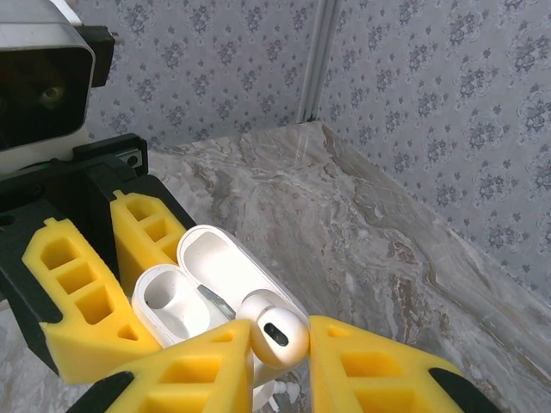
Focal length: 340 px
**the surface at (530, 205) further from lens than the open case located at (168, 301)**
yep

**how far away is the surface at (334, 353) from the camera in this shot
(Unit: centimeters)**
about 7.0 centimeters

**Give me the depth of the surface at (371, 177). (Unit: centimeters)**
about 71.0 centimeters

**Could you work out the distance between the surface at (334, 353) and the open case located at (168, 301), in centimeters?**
about 7.1 centimeters

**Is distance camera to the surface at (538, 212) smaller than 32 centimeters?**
nope

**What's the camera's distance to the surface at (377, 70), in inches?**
about 27.7 inches

